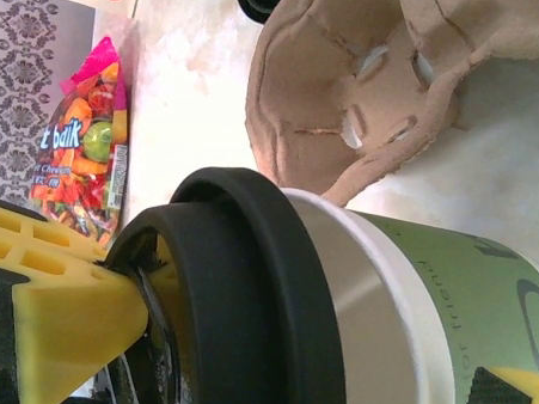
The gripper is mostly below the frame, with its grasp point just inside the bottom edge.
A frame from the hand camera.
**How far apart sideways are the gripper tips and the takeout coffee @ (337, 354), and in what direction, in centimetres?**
right 1.5 cm

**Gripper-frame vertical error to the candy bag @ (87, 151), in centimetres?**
down 7.7 cm

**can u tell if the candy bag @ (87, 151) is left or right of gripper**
left

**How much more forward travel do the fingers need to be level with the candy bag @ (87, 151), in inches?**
15.3 in

